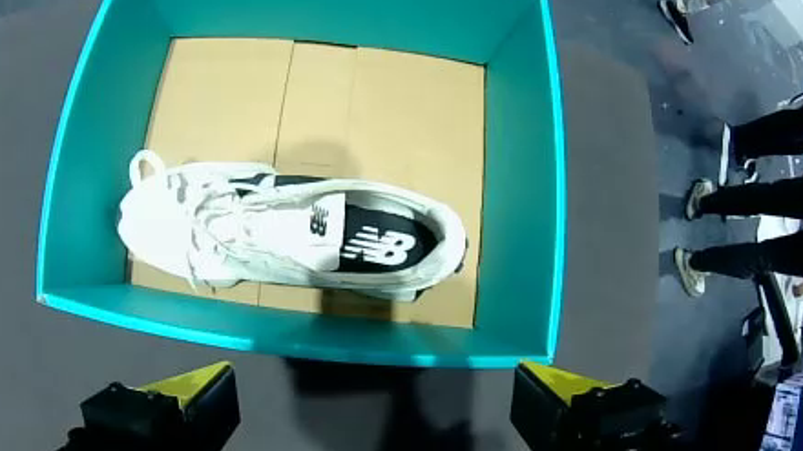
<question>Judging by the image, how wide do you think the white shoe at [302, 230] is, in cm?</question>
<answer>I'd estimate 7.5 cm.</answer>
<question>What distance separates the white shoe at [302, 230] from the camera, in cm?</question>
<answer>Its depth is about 25.8 cm.</answer>
